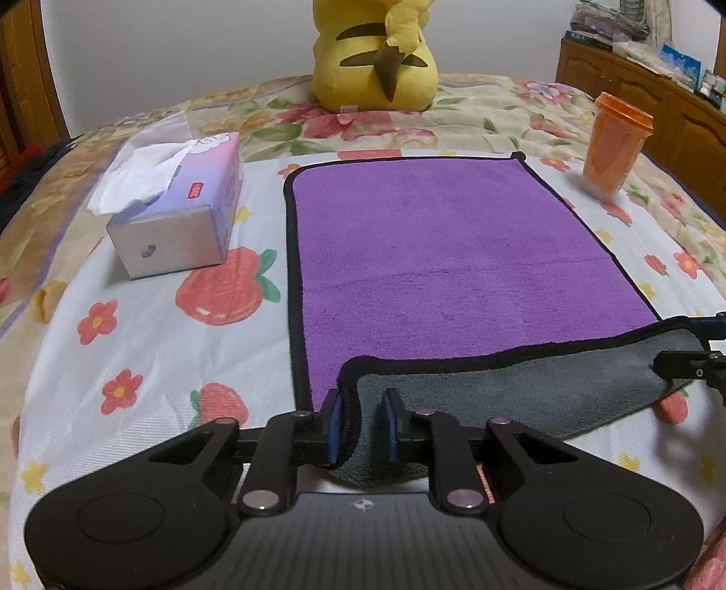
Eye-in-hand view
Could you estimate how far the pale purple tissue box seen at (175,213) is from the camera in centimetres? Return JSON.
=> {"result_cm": 21.2}
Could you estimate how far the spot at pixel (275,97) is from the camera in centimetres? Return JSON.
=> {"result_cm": 64.4}
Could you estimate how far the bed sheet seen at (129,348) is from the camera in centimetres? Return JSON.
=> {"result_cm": 19.4}
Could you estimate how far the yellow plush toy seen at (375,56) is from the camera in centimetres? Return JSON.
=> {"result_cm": 46.0}
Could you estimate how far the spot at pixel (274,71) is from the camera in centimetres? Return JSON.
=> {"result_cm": 127.0}
